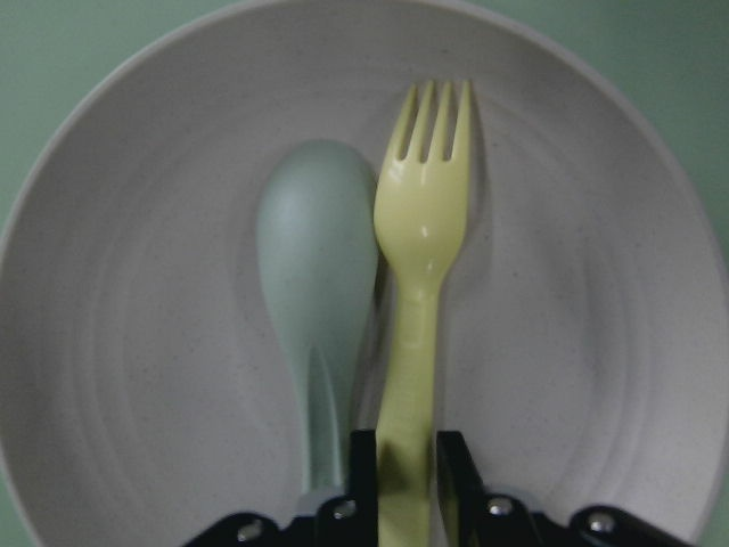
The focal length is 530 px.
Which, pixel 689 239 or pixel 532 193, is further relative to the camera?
pixel 532 193

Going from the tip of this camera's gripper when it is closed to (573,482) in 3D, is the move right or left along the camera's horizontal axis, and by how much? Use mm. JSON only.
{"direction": "right", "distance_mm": 50}

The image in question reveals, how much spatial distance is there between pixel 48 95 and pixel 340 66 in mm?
96

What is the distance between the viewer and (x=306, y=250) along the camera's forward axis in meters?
0.142

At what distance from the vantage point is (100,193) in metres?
0.147

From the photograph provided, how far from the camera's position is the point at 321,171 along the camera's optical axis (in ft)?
0.485

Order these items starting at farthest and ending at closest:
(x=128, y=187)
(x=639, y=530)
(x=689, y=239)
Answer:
(x=128, y=187), (x=689, y=239), (x=639, y=530)

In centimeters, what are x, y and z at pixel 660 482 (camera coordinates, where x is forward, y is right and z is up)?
(14.2, 7.9, -5.6)

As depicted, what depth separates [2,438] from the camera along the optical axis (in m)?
0.147

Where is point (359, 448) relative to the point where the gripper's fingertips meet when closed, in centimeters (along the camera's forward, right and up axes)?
(-1.4, -1.4, 1.0)

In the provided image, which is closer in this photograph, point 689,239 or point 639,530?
point 639,530

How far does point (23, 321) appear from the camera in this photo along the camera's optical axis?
0.147 meters

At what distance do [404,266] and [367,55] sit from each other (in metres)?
0.057

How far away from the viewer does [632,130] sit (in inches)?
4.92

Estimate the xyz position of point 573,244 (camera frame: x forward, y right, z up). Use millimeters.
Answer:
(151, 59, 9)

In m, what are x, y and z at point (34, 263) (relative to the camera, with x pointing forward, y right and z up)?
(0.145, -0.091, 0.003)

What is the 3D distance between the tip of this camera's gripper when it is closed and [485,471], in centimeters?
2.5

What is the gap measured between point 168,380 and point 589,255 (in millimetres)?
132

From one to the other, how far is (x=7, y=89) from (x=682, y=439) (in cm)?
22.5

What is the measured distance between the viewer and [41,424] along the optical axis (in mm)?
154

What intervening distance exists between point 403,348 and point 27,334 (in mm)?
106

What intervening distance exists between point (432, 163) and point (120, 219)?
0.091 m

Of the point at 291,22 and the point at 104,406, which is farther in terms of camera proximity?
the point at 104,406

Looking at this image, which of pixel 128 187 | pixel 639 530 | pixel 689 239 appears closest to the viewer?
pixel 639 530

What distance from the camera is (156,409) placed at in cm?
16.5

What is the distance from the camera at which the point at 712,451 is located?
0.436 feet
